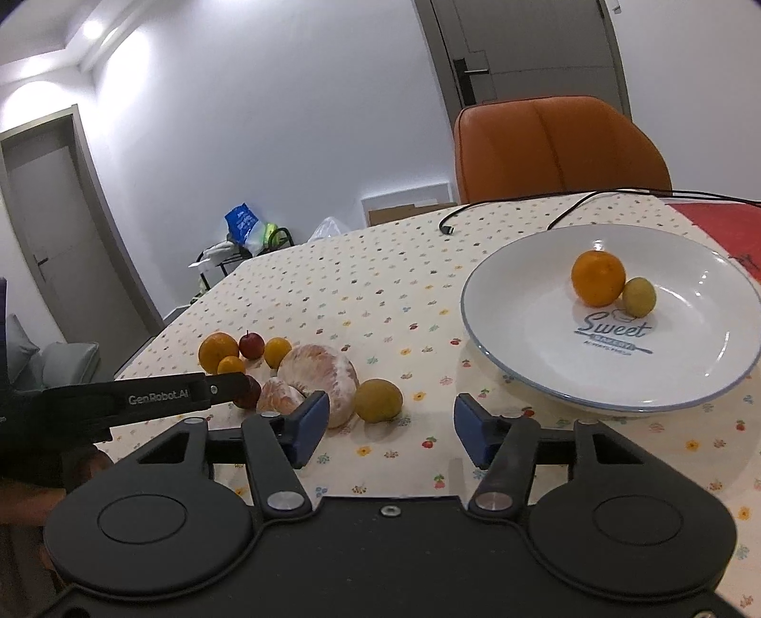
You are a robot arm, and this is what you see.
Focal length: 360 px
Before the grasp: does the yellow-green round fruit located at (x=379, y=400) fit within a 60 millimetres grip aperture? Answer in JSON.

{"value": true}

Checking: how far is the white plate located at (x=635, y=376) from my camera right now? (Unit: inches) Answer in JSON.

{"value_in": 6.5}

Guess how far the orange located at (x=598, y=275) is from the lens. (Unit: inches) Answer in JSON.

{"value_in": 8.4}

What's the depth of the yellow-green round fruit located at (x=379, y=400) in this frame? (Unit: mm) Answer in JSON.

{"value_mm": 197}

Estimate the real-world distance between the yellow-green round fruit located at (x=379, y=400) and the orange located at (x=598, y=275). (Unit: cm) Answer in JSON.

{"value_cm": 16.6}

